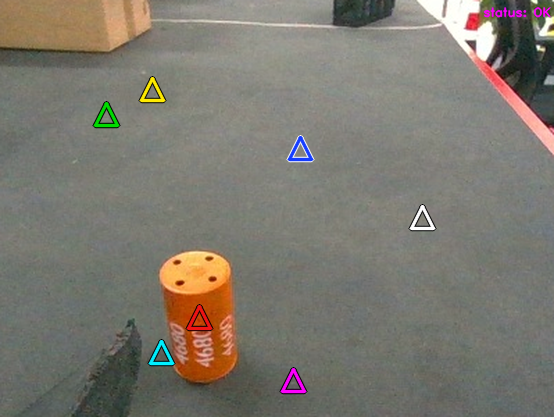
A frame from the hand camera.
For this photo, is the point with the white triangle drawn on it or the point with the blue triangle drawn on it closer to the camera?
The point with the white triangle drawn on it, by the look of it.

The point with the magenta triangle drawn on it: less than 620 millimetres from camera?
Yes

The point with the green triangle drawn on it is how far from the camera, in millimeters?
861 millimetres.

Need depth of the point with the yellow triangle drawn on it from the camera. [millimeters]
The camera is 976 millimetres from the point with the yellow triangle drawn on it.

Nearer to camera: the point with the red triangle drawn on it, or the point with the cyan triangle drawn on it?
Pretty sure it's the point with the red triangle drawn on it.

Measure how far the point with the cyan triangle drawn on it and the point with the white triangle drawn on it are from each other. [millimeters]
About 316 millimetres apart.

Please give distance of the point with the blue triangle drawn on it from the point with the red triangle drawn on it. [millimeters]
Best guess: 444 millimetres.

